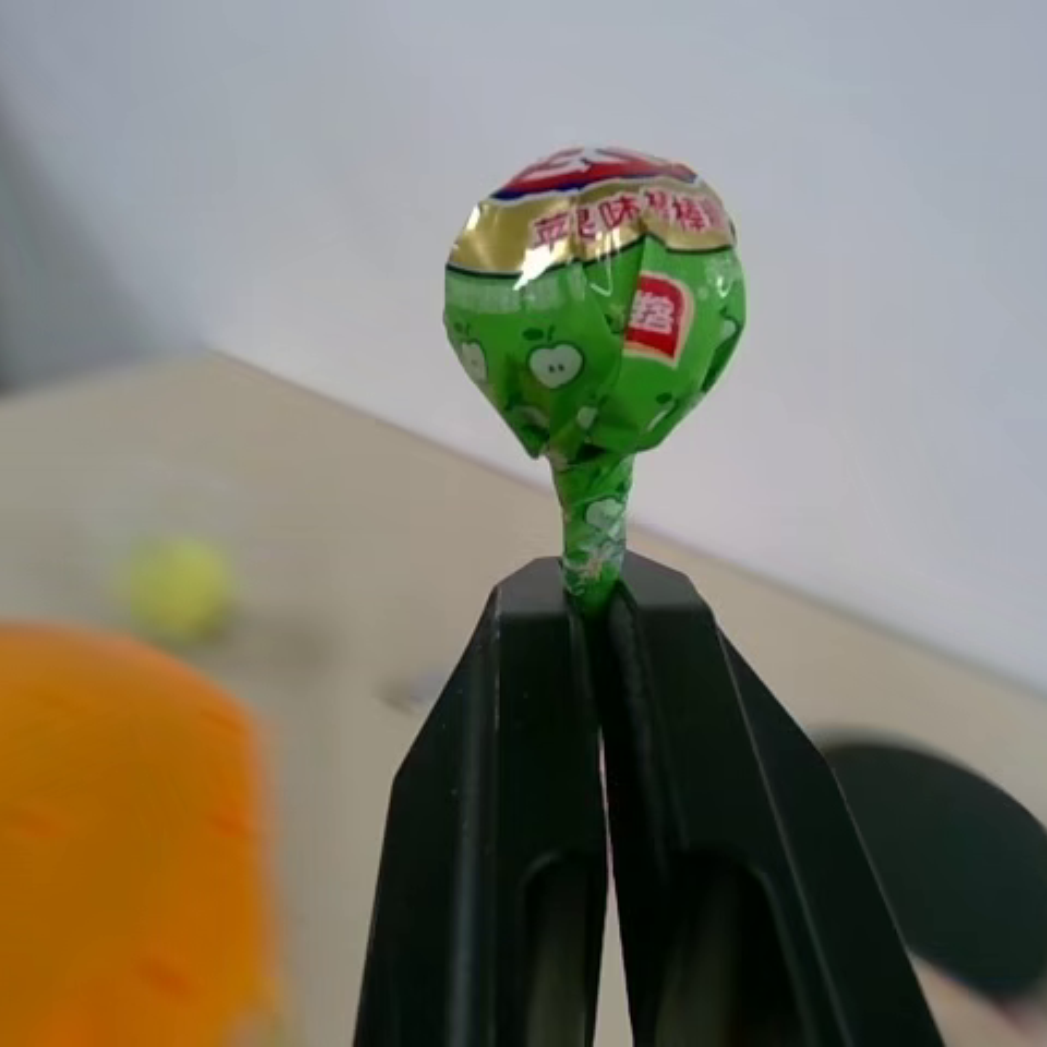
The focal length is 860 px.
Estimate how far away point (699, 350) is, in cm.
8.0
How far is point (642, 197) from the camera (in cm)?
7.9
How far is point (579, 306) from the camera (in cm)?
7.7
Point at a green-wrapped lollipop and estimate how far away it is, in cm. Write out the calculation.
Pixel: (594, 328)
Edges: (445, 286), (687, 412)
Size in pixels = √((687 − 445)² + (412 − 286)²) = 273 px
Real size ≈ 2.6 cm
Distance from the camera = focal length × real size / size in pixels = 860 × 2.6 / 273 = 8.2 cm
